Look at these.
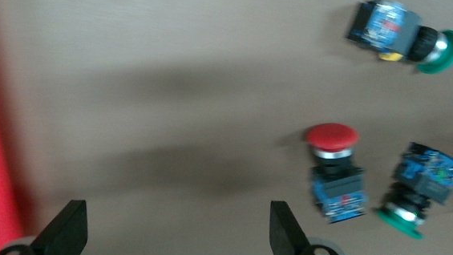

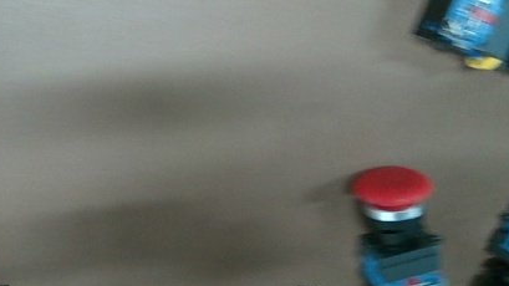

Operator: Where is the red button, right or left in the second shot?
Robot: right
